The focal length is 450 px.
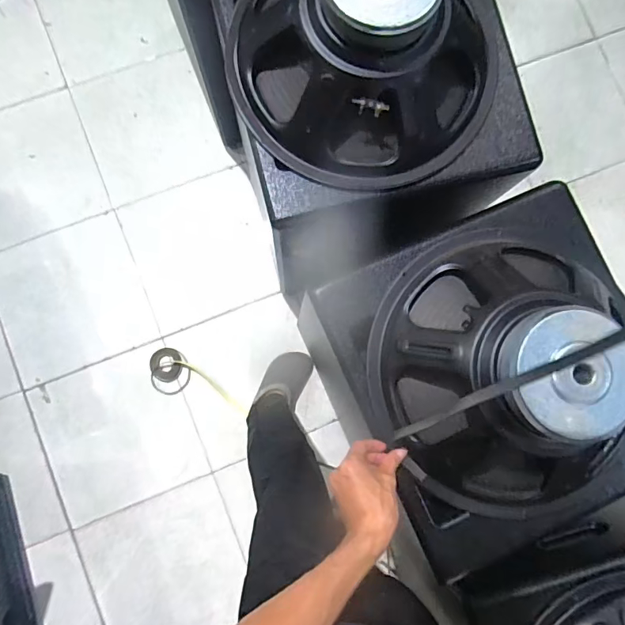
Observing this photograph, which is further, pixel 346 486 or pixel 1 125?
pixel 1 125

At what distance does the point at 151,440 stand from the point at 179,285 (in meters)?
0.431

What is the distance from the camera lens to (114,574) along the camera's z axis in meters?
1.191

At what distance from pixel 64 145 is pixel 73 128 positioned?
0.056 metres

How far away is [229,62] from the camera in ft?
1.978

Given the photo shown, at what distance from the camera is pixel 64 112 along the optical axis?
1.258 meters

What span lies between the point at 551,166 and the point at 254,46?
103.3 cm

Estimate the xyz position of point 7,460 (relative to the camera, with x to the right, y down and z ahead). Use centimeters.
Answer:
(-80.5, 39.1, 118.2)

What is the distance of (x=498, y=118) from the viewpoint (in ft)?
2.016

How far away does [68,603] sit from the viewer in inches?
45.86

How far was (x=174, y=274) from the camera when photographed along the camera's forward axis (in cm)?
127.5

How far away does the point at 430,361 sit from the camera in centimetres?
53.4

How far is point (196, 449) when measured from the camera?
4.014ft

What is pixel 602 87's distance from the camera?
49.31 inches

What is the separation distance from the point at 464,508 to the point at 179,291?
957 mm

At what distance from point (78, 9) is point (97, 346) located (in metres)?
0.968

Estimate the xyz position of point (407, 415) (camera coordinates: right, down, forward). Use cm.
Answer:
(12.1, 13.2, 57.1)

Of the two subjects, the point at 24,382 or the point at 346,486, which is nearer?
the point at 346,486

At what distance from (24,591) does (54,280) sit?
79.5 centimetres

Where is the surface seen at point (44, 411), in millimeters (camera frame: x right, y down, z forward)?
(-720, 267, 1204)
